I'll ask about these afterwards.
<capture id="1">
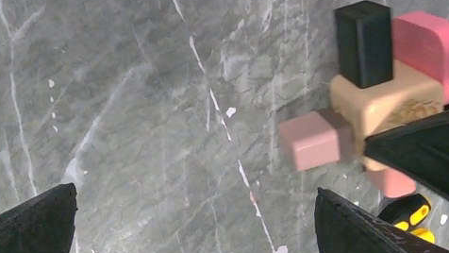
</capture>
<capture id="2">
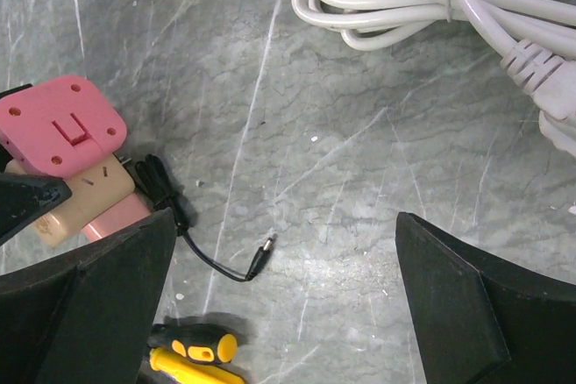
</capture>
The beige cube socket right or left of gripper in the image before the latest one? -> right
